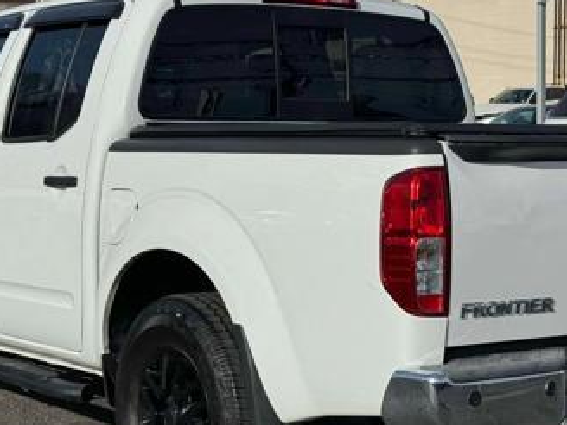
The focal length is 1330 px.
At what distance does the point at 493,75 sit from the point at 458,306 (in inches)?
1543

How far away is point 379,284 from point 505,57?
38729 millimetres

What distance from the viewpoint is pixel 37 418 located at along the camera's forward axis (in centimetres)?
676

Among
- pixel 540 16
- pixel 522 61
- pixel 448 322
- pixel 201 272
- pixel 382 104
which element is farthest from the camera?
pixel 522 61

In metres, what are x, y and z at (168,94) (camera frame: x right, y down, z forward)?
(-0.47, -0.49, 5.49)

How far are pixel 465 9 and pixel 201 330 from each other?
39365 mm

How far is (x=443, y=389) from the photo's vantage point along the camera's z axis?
3967mm

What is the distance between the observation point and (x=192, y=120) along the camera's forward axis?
5573 millimetres

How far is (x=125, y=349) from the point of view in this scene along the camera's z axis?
513 centimetres

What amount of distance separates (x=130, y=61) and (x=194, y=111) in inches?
14.2

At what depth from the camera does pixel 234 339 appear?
4641mm

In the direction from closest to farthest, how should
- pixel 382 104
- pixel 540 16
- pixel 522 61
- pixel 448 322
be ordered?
pixel 448 322, pixel 382 104, pixel 540 16, pixel 522 61

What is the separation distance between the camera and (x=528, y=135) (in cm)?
416

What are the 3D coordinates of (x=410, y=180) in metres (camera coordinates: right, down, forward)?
(0.38, -0.10, 3.98)

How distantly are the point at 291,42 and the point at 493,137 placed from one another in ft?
6.51

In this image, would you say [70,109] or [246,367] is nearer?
[246,367]

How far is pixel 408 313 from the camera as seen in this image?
13.2ft

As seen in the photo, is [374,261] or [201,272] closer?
[374,261]

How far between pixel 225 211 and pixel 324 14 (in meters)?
1.70

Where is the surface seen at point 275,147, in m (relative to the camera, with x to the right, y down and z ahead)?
(-0.03, -0.22, 4.44)

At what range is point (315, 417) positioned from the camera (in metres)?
4.36

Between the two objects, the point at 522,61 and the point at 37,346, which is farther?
the point at 522,61

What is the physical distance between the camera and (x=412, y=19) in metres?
6.34
